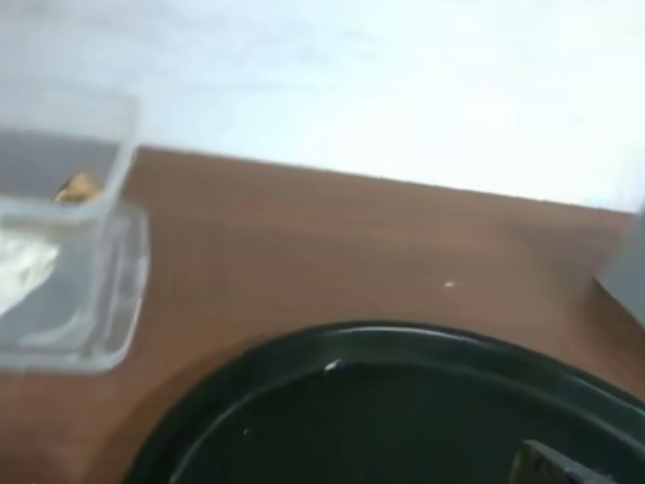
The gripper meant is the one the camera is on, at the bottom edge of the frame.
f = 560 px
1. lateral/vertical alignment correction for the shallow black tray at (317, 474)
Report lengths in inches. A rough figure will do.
right: 1, down: 6
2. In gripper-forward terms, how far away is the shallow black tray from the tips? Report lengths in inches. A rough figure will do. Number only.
5
